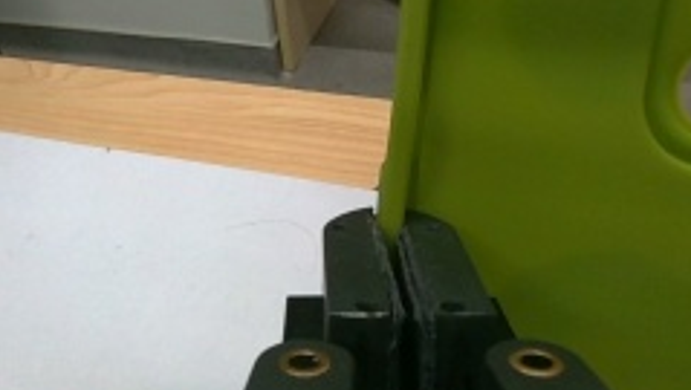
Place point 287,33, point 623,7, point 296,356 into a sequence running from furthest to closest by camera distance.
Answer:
1. point 287,33
2. point 623,7
3. point 296,356

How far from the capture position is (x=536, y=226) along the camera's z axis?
105 millimetres

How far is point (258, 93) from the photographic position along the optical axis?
0.37 m

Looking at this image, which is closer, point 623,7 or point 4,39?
point 623,7

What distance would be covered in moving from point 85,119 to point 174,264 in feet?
0.51

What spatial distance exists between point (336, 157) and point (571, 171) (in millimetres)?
225

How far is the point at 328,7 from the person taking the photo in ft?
5.66

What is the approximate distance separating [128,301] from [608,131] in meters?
0.18

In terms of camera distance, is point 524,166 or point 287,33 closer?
point 524,166

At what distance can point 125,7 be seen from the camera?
58.91 inches

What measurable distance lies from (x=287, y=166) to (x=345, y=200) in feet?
0.20

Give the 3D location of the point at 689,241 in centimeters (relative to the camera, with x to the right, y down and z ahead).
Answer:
(5.6, 0.8, 10.3)

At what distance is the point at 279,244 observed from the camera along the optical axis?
0.25 meters

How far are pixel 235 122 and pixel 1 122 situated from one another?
139mm

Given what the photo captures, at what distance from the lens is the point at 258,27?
1456mm

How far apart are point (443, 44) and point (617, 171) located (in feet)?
0.11

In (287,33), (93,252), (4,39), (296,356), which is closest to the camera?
(296,356)

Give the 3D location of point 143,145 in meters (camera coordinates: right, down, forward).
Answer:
(-0.108, -0.026, 0.335)

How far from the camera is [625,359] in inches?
4.43

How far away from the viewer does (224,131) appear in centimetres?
34.1

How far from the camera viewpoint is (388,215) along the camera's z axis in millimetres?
99

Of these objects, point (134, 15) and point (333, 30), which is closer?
point (134, 15)

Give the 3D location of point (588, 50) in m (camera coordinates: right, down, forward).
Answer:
(0.036, -0.021, 0.094)
